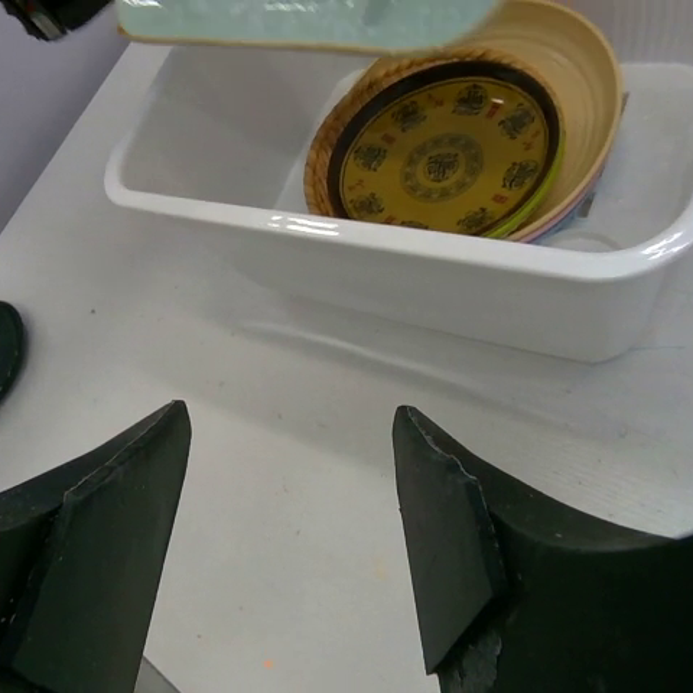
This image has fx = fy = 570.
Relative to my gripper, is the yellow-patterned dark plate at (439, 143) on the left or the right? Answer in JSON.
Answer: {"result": "right"}
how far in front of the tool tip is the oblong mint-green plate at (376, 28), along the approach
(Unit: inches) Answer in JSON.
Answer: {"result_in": 7.5}
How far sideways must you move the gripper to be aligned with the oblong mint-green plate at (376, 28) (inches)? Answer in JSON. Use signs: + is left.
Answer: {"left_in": -1.3}
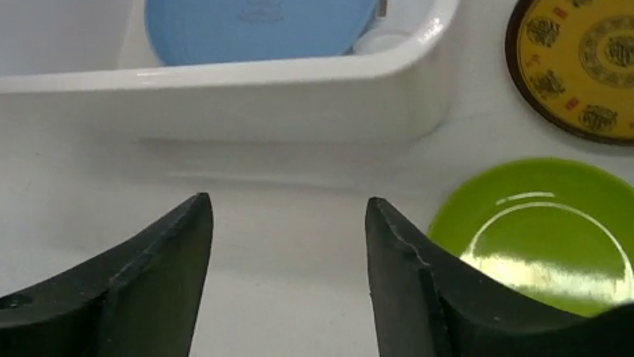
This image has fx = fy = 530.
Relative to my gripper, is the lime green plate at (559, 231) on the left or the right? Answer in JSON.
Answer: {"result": "right"}
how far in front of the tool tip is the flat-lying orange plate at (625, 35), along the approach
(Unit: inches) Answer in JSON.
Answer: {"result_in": 8.2}
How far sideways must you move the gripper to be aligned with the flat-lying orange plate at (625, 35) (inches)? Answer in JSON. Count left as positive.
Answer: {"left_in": -8.7}
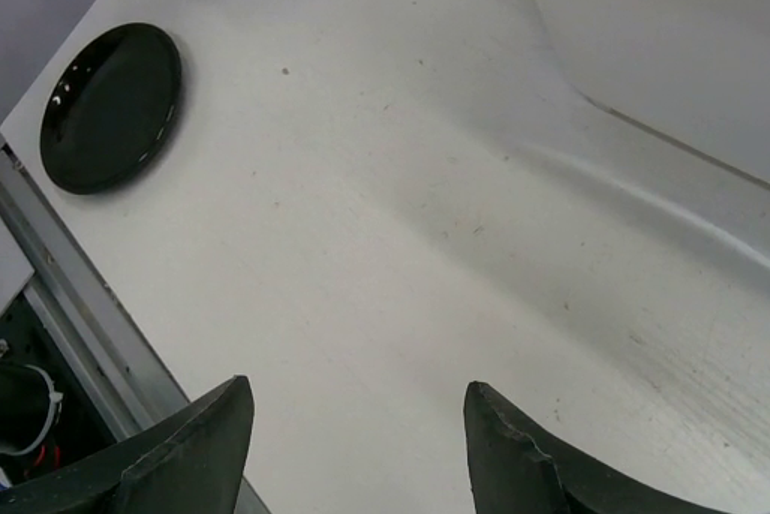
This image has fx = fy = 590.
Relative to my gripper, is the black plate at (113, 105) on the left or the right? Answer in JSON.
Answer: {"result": "left"}
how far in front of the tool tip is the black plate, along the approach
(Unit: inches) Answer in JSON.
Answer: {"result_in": 14.4}
